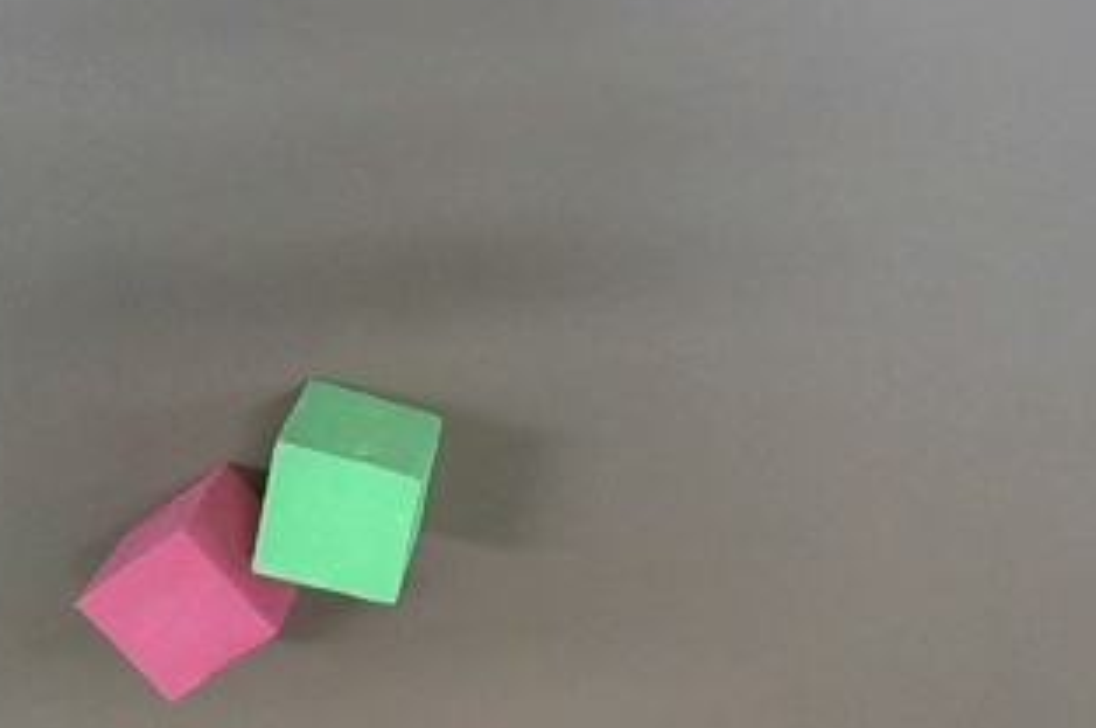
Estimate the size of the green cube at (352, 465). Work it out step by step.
Actual size: about 7.9 cm
Opposite edges: (323, 589), (368, 398)
Size in the image = sqrt((368 - 323)^2 + (589 - 398)^2) = 196 px
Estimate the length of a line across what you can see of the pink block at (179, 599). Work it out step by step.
Actual size: about 6.8 cm
Opposite edges: (116, 646), (251, 547)
Size in the image = sqrt((251 - 116)^2 + (646 - 547)^2) = 167 px
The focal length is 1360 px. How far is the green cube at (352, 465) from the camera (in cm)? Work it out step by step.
Depth = focal length * actual size / size in the image = 1360 * 7.9 / 196 = 54.8 cm
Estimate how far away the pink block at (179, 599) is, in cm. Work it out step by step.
Depth = focal length * actual size / size in the image = 1360 * 6.8 / 167 = 55.4 cm
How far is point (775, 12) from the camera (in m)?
0.524
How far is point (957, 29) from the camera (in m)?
0.525
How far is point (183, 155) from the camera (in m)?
0.548
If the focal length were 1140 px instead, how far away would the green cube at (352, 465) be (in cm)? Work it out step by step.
Depth = focal length * actual size / size in the image = 1140 * 7.9 / 196 = 45.9 cm
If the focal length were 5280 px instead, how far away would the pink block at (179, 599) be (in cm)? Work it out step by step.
Depth = focal length * actual size / size in the image = 5280 * 6.8 / 167 = 215.0 cm
